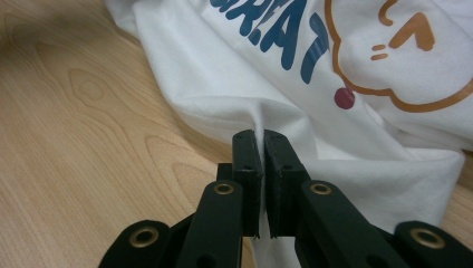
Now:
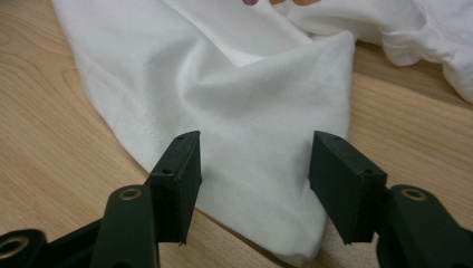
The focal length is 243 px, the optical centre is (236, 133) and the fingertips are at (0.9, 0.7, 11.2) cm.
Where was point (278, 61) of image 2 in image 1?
[372, 169]
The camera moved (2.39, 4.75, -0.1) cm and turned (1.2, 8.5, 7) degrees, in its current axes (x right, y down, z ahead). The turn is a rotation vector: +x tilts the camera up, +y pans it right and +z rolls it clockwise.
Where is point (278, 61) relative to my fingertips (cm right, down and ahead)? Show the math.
Same point in image 1: (372, 169)
Lens distortion: small
With the camera's turn undone = (372, 169) rotated by (-1.2, -8.5, -7) degrees = (332, 158)
Disparity in y = 158 - 61 = 97 px
Pixels from centre = 158 - 133 = 25 px
Depth = (focal length × move down - pixels from centre × move ahead) / disparity = (243 × 4.75 - 25 × (-0.1)) / 97 = (1154.25 - (-2.5)) / 97 = 1156.75 / 97 = 11.9 cm
Right of the camera = (x - centre x) × depth / focal length = (278 - 236) × 11.9 / 243 = 2.1 cm
Down from the camera = (y - centre y) × depth / focal length = (61 - 133) × 11.9 / 243 = -3.5 cm
From the fingertips = (right, down, depth) - fingertips = (2.1, -3.5, 11.9) - (0.9, 0.7, 11.2) = (1.2, -4.2, 0.7) cm
Between the fingers? no
